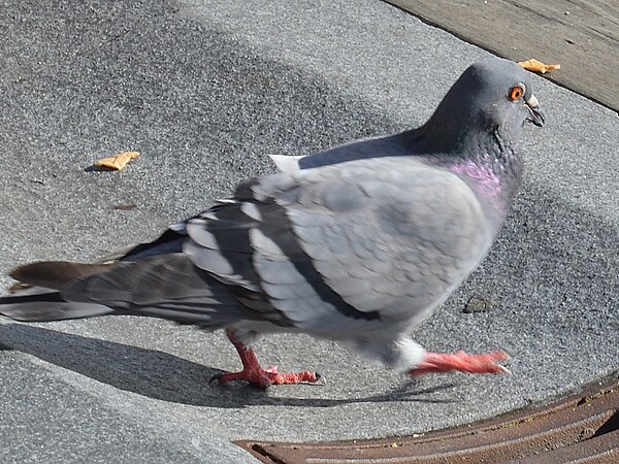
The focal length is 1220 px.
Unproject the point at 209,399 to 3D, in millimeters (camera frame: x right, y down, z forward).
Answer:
(-282, 476, 3466)

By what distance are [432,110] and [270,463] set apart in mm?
2028

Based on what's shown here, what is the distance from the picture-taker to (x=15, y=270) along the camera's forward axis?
3.24 meters

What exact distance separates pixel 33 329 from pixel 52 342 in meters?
0.13

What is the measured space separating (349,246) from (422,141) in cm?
45

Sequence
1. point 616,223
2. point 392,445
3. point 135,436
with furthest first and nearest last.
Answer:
1. point 616,223
2. point 392,445
3. point 135,436

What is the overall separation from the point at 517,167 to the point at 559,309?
69 centimetres

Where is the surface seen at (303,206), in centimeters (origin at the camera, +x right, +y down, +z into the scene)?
(-2, -7, 325)

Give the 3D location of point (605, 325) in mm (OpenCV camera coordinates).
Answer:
(945, 299, 3920)

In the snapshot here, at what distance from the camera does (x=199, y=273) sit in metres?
3.24

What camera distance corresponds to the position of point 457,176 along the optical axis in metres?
3.37

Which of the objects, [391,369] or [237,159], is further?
[237,159]

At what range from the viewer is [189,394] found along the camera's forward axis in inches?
135

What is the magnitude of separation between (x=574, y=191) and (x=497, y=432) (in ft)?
3.98

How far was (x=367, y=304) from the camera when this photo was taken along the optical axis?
3285 mm

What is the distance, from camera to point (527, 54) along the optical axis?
17.5 ft

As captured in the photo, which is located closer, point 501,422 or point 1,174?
point 501,422

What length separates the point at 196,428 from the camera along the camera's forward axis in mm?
3103

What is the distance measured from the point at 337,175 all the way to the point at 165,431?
85 centimetres

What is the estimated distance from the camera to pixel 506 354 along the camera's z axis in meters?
3.75

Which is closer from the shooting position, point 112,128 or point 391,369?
point 391,369

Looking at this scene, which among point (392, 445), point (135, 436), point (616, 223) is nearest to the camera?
point (135, 436)

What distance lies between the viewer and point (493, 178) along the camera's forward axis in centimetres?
342
